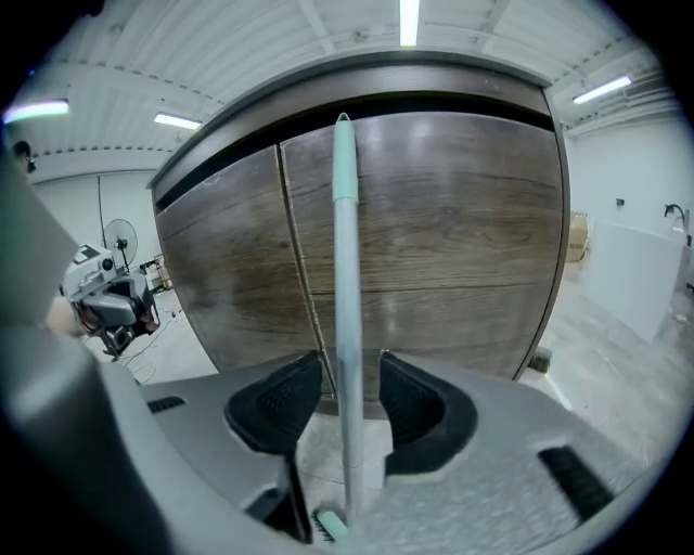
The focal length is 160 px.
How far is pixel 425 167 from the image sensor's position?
6.09 inches

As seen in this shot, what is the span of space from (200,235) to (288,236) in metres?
0.194

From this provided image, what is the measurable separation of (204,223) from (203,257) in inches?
2.57

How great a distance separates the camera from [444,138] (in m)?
0.138

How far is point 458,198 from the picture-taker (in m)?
0.158

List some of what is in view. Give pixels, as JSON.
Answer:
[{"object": "handle", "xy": [345, 250]}]

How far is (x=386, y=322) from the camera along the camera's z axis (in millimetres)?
231

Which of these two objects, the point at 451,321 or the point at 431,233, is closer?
the point at 431,233

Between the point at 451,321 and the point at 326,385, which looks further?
the point at 326,385

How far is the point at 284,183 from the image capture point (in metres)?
0.188

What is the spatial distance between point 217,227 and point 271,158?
14.5 centimetres

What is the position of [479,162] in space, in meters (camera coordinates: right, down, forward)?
(0.150, -0.129, 0.137)

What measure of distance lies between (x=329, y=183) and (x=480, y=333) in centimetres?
30.7

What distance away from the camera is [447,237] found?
0.176 m

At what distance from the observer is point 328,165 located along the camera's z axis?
0.173 m

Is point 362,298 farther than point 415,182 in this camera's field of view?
Yes

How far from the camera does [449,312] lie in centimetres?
20.8

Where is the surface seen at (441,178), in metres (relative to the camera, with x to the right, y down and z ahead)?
(0.103, -0.107, 0.155)
